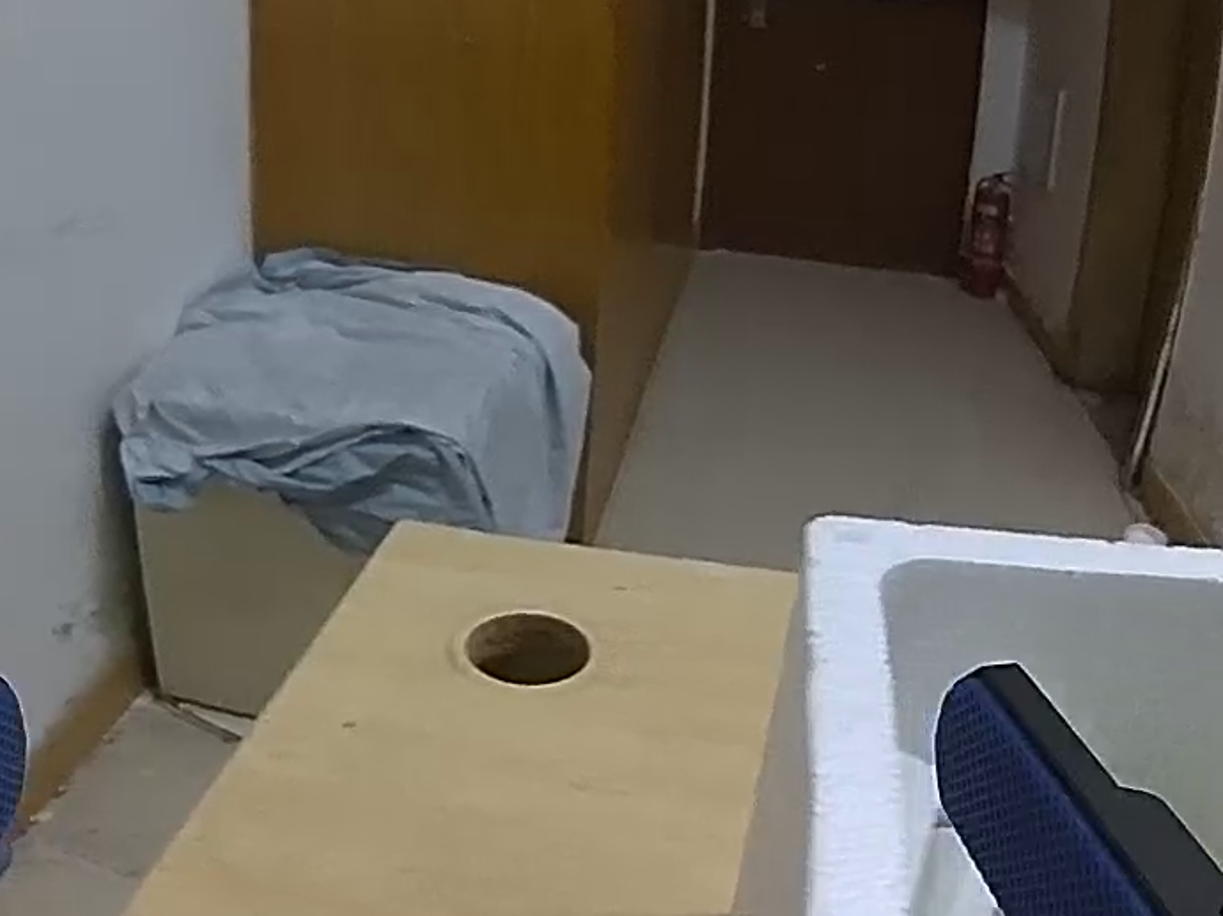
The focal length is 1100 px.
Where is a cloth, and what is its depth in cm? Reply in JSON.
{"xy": [346, 388], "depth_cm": 141.6}
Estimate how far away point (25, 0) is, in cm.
113.8
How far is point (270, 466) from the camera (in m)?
1.337
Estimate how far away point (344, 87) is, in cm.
170.1
